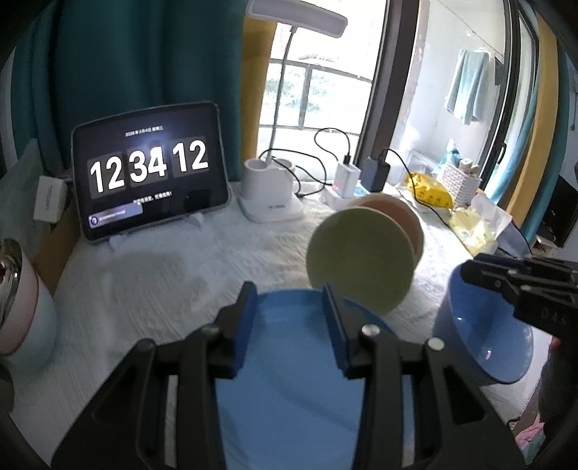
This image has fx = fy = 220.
Q1. What's the range from the camera to point (357, 256)? Tell me briefly.
A1. The depth at point (357, 256) is 22.6 cm.

Q2. From the camera, how far is point (306, 381)? Tell me briefly.
A2. From the lens, point (306, 381) is about 16.9 cm away.

Q3. Can you estimate how far point (401, 310) is from point (165, 133)? Use a full sentence.
A3. The segment joining point (165, 133) and point (401, 310) has a length of 41.4 cm.

Q4. Estimate the real-world distance between point (162, 358) and point (148, 139). Use a full sentence.
A4. In the real scene, point (162, 358) and point (148, 139) are separated by 31.4 cm, point to point.

Q5. Compute the depth of point (148, 139) in camera coordinates. Tell me briefly.
A5. The z-distance from the camera to point (148, 139) is 25.8 cm.

Q6. What is the true 3D distance from point (357, 256) to point (306, 381)? Tell me briefly.
A6. Going straight from point (357, 256) to point (306, 381) covers 13.6 cm.

Q7. Which of point (165, 133) or point (457, 252) is the shorter distance from the camera? Use a full sentence.
A7. In the comparison between point (165, 133) and point (457, 252), the closer to the camera is point (165, 133).

Q8. Which object lies further away from the lens, point (162, 358) or point (401, 310)? Use a full sentence.
A8. Of point (162, 358) and point (401, 310), the camera is farther from point (401, 310).

